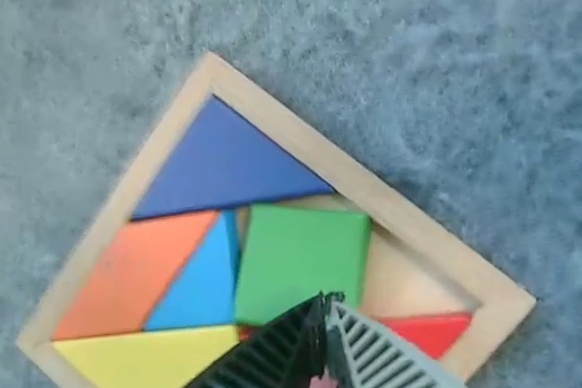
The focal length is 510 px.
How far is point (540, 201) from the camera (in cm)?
13.8
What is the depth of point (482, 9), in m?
0.139
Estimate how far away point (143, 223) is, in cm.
16.0
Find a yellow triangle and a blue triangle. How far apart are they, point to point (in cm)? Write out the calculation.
Yellow triangle: at (139, 369), depth ≈ 16.3 cm
Blue triangle: at (197, 300), depth ≈ 15.6 cm
Difference in the image plane ≈ 3.0 cm
Depth difference = 16.3 - 15.6 = 0.7 cm
Distance = sqrt(difference in the image plane^2 + depth difference^2) = sqrt(3.0^2 + 0.7^2) = 3.1 cm
